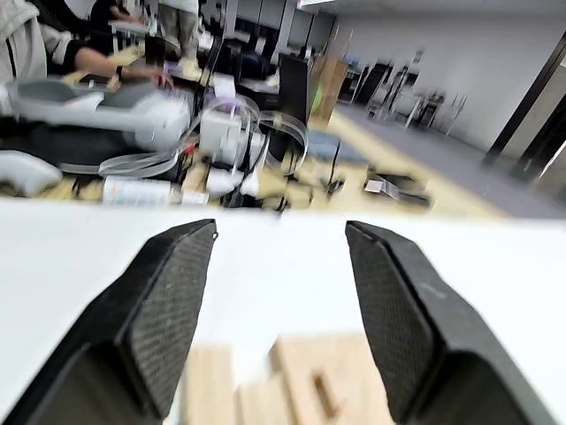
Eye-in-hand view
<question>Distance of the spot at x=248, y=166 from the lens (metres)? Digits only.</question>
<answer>0.510</answer>
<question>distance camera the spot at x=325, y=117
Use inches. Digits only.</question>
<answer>49.8</answer>
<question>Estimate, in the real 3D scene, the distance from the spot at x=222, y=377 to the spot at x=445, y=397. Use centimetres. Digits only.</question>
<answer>20.1</answer>
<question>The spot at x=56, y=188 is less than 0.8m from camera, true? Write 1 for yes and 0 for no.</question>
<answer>1</answer>
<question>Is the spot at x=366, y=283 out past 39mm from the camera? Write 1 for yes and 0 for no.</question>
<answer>1</answer>
